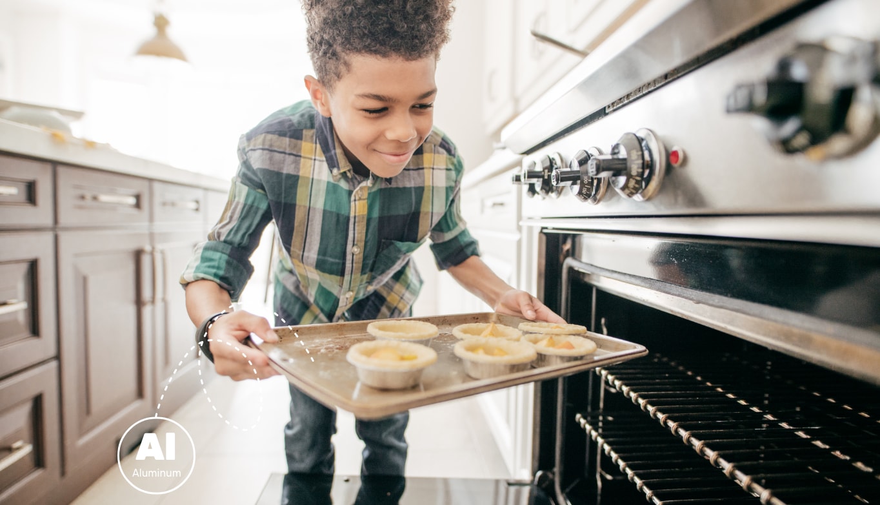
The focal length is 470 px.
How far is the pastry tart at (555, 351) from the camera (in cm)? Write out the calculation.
Edges: (526, 341), (593, 341)
Real span ≈ 9.0 cm
Span in the image = 593 - 526 = 67 px
Distance = focal length · real span / span in the image = 470 · 9.0 / 67 = 63.1 cm
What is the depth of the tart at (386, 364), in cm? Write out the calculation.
Edges: (346, 356), (436, 360)
Real span ≈ 10.2 cm
Span in the image = √((436 - 346)² + (360 - 356)²) = 90 px
Distance = focal length · real span / span in the image = 470 · 10.2 / 90 = 53.3 cm
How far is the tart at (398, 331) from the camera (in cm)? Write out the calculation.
Edges: (367, 326), (438, 334)
Real span ≈ 11.4 cm
Span in the image = √((438 - 367)² + (334 - 326)²) = 71 px
Distance = focal length · real span / span in the image = 470 · 11.4 / 71 = 75.5 cm
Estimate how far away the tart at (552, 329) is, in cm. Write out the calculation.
Edges: (518, 326), (587, 330)
Real span ≈ 10.2 cm
Span in the image = √((587 - 518)² + (330 - 326)²) = 69 px
Distance = focal length · real span / span in the image = 470 · 10.2 / 69 = 69.5 cm
